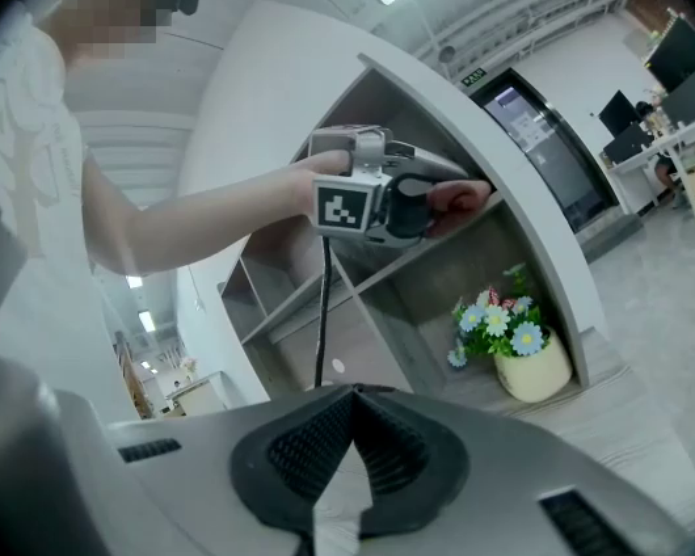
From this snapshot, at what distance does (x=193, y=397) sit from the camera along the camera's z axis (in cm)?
116.8

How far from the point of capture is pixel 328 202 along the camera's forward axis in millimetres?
174

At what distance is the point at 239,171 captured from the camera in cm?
76.0

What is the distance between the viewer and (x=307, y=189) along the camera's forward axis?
179 mm

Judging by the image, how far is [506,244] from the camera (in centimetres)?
29.0

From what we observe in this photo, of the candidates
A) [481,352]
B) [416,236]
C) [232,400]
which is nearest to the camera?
[416,236]

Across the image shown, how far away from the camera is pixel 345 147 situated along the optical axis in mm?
199

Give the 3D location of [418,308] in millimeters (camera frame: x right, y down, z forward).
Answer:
(155, 66, 409)

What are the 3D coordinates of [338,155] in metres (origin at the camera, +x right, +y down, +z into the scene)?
(-0.010, -0.130, 0.191)

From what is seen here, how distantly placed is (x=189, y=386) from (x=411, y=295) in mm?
1773

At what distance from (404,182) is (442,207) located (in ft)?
0.183

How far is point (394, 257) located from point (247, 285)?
64.5 centimetres

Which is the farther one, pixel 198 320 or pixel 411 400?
pixel 198 320

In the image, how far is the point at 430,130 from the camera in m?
0.308

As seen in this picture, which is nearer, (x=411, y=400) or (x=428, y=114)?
(x=411, y=400)

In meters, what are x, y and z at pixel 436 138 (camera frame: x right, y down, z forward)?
(0.163, -0.263, 0.308)

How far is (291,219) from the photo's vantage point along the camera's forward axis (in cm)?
55.1

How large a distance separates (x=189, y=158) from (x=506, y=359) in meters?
2.238

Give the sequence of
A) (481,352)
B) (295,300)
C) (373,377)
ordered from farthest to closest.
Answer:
(373,377) > (295,300) > (481,352)

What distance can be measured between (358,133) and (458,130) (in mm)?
129

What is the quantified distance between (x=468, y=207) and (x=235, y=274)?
710 mm

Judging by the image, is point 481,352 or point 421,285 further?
point 421,285

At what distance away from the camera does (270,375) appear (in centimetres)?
73.3
